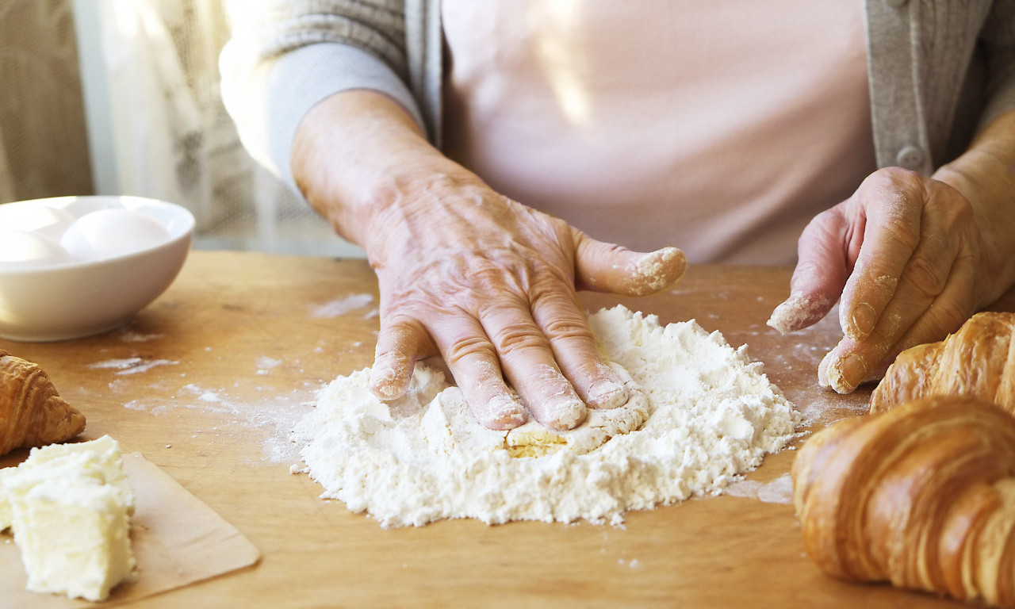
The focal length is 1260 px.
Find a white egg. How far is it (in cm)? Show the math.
Position in the image: (112, 235)
Endpoints: (60, 239), (167, 231)
Size in pixels = √((167 − 60)² + (239 − 231)²) = 107 px
True size ≈ 5.9 cm
Distance = focal length × true size / size in pixels = 1260 × 5.9 / 107 = 69.5 cm
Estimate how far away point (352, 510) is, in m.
0.53
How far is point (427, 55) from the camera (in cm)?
81.7
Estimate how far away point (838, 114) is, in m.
0.77
